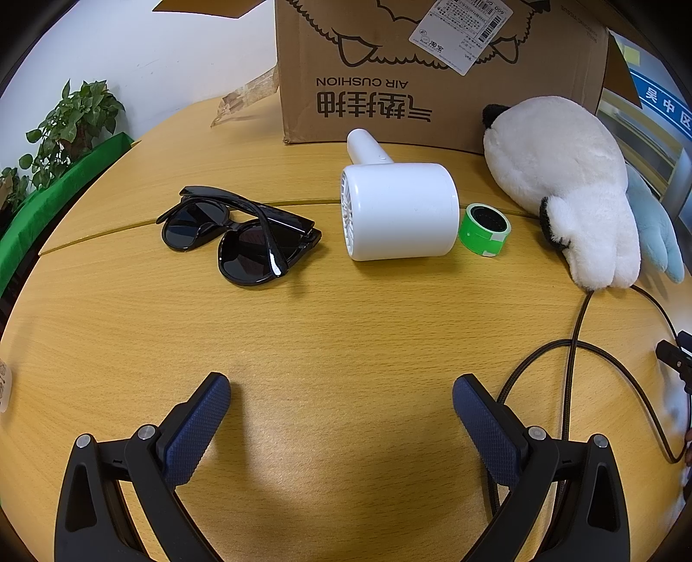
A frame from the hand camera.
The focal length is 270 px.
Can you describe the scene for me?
Several everyday items, including sunglasses, a white device with a handle, a roll of tape and a plush toy, sit on a wooden table. A cardboard box with printing on it stands behind them, and a leafy plant is off to the left. Two black gripper fingers with bluish pads reach in from the bottom.
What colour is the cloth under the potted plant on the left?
The cloth under the plant is green.
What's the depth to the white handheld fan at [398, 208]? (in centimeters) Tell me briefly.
12.2 cm or so.
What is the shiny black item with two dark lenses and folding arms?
A pair of sunglasses.
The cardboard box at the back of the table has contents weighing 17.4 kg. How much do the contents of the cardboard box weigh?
The contents of the cardboard box weigh 17.4 kg.
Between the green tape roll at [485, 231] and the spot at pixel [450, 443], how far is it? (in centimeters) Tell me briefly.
Around 12.9 cm.
